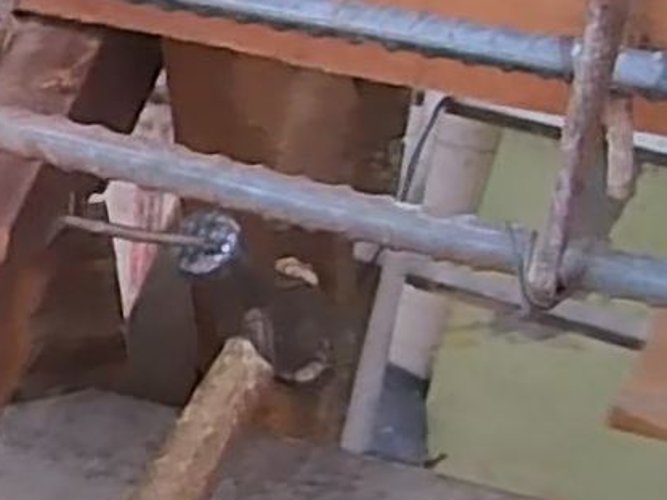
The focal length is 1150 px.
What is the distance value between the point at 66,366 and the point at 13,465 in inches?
2.18

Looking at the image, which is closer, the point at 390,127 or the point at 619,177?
the point at 619,177

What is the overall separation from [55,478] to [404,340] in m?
1.93

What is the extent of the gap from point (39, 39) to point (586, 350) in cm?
203.6

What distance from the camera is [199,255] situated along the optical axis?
0.38 meters

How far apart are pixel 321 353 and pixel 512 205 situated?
4.586ft

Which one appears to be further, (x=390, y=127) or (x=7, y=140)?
(x=390, y=127)

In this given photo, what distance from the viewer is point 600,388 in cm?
223.1

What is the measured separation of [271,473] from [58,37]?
24.4 cm

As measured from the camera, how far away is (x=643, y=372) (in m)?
0.68

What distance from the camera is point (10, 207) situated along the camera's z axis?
1.046ft

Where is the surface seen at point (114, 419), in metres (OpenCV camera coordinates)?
(-0.102, 0.079, 0.533)

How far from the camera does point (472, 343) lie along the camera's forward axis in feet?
7.90

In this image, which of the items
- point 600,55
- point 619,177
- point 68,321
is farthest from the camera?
point 68,321

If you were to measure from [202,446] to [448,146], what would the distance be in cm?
163.8

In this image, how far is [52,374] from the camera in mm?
511

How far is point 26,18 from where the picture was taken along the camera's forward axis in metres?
0.35

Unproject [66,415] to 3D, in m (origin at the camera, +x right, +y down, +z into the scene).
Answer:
(-0.124, 0.077, 0.531)

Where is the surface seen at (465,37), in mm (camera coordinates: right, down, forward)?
(34, -54, 293)

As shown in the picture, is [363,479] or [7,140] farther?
[363,479]

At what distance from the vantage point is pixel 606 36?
186 mm

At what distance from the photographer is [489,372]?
2.37 meters

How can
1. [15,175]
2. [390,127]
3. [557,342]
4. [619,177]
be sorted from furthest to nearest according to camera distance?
[557,342] > [390,127] > [15,175] > [619,177]
